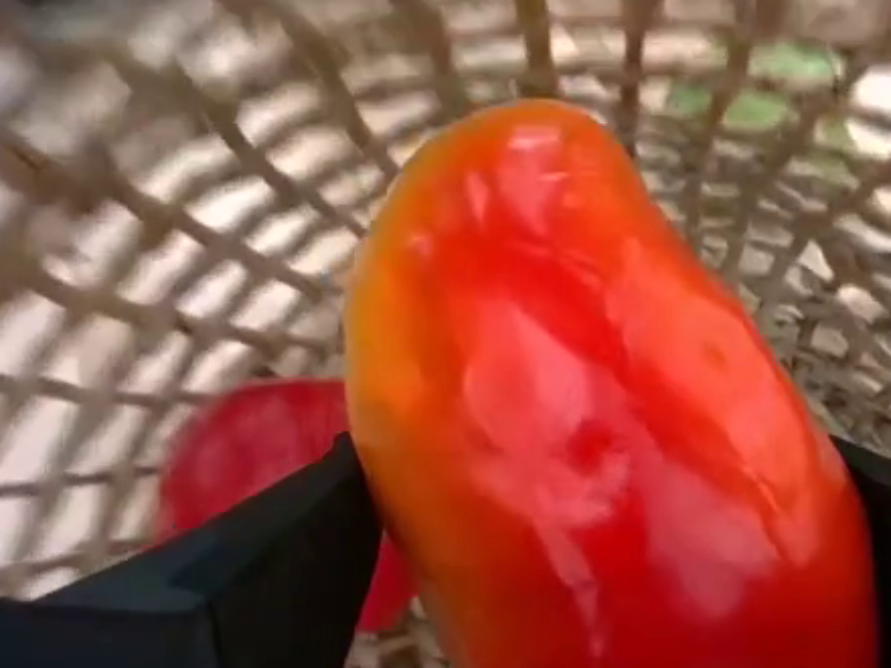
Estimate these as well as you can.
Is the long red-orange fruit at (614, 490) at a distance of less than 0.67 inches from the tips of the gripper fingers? No.
